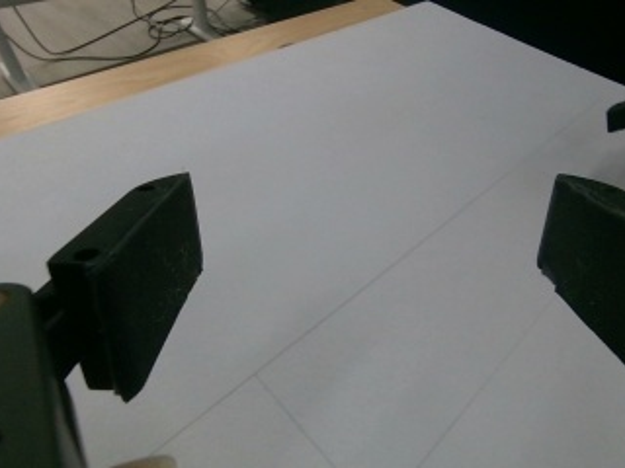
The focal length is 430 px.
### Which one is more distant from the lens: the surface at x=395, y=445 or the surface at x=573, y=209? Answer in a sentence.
Comparing the surface at x=573, y=209 and the surface at x=395, y=445, the more distant object is the surface at x=395, y=445.

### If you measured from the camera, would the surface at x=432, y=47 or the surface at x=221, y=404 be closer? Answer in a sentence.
The surface at x=432, y=47 and the surface at x=221, y=404 differ in depth, and the closer of them is the surface at x=221, y=404.

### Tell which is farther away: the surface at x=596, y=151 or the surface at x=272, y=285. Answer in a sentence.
Of the two, the surface at x=596, y=151 and the surface at x=272, y=285, the farther is the surface at x=596, y=151.

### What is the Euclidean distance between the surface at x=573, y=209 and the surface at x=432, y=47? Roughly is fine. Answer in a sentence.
The segment joining the surface at x=573, y=209 and the surface at x=432, y=47 has a length of 20 inches.

